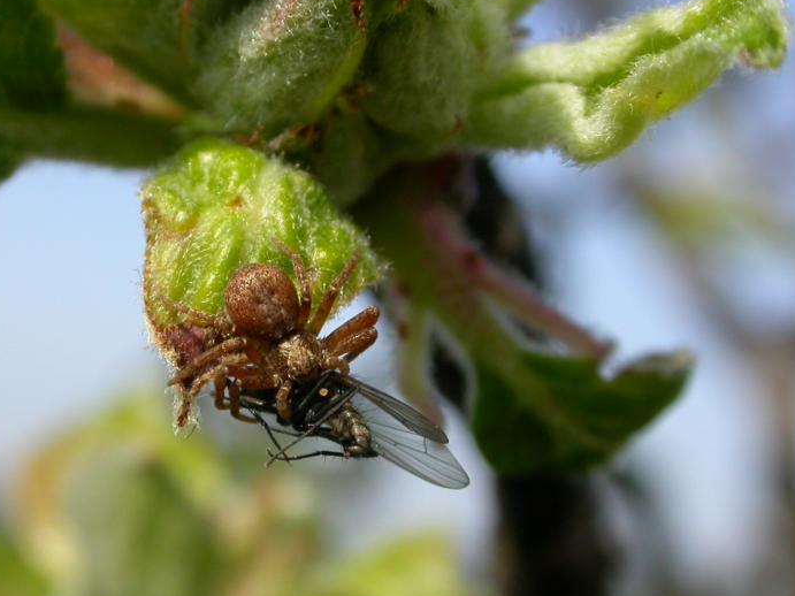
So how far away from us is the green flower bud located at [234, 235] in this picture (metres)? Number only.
0.062
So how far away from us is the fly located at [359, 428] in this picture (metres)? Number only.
0.081
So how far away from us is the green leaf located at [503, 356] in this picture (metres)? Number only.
0.071
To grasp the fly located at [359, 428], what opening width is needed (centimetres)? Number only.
0.3
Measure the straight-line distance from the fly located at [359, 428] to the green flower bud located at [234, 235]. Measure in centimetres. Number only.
2.1
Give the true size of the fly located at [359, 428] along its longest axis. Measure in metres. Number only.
0.011
